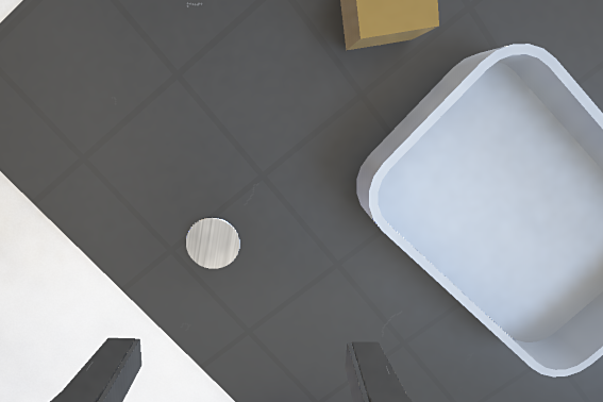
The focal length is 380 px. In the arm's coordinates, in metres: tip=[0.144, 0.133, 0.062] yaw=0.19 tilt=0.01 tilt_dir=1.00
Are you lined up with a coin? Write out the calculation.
Coin: pixel (213, 243)
Going straight down, the gripper lands at: (252, 290)
Error right in the image ≈ -0.018 m
Error up in the image ≈ 0.024 m
Image right, in the arm's axes = (cos(yaw), sin(yaw)) = (cos(0.19), sin(0.19)) = (0.982, 0.189)
Image up, in the arm's axes = (-sin(yaw), cos(yaw)) = (-0.189, 0.982)
Move = error right * image right + error up * image up = -0.018 * (0.982, 0.189) + 0.024 * (-0.189, 0.982) = (-0.022, 0.020) m
New position = tip + move = (0.144, 0.133) + (-0.022, 0.020) = (0.122, 0.153) m
Distance to move = sqrt((-0.022)^2 + 0.020^2) = 0.030 m
Lined up (within 0.02 m)? 0.030 >= 0.02, so no
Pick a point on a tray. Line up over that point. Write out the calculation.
Tray: pixel (513, 204)
Going straight down, the gripper lands at: (252, 290)
Error right in the image ≈ 0.114 m
Error up in the image ≈ 0.044 m
Image right, in the arm's axes = (cos(yaw), sin(yaw)) = (cos(0.19), sin(0.19)) = (0.982, 0.189)
Image up, in the arm's axes = (-sin(yaw), cos(yaw)) = (-0.189, 0.982)
Move = error right * image right + error up * image up = 0.114 * (0.982, 0.189) + 0.044 * (-0.189, 0.982) = (0.104, 0.065) m
New position = tip + move = (0.144, 0.133) + (0.104, 0.065) = (0.248, 0.198) m
Distance to move = sqrt(0.104^2 + 0.065^2) = 0.123 m
Lined up to begin with (within 0.02 m)? 0.123 >= 0.02, so no
